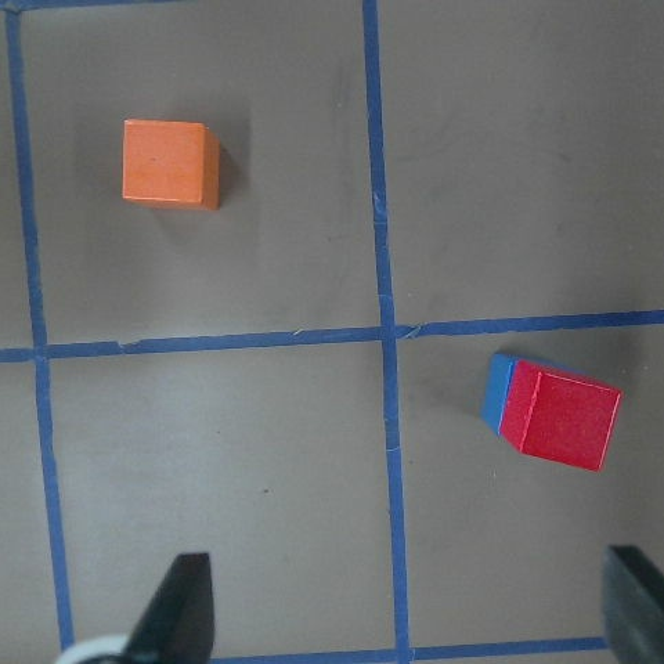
<question>Tell me which way, left or right, the TCP should go for the red block.</question>
<answer>Right</answer>
<question>Moving forward 46 centimetres along where it's aimed, does the hand stay short of the red block? Answer yes or no.</question>
<answer>No</answer>
